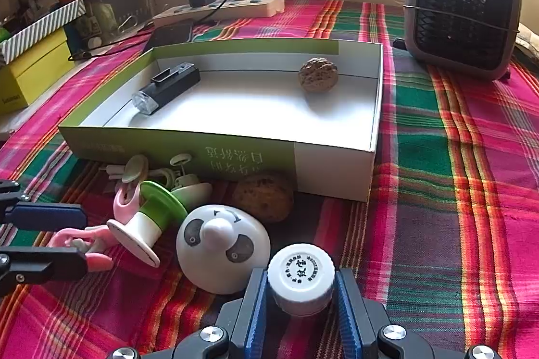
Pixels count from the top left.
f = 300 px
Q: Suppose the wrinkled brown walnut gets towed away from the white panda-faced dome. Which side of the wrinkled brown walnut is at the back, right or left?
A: left
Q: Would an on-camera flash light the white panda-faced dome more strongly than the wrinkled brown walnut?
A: yes
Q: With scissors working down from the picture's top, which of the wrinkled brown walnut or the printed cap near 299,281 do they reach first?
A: the wrinkled brown walnut
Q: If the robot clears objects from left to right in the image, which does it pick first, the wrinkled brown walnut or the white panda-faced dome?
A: the white panda-faced dome
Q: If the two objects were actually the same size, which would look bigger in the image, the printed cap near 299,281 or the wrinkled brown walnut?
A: the printed cap
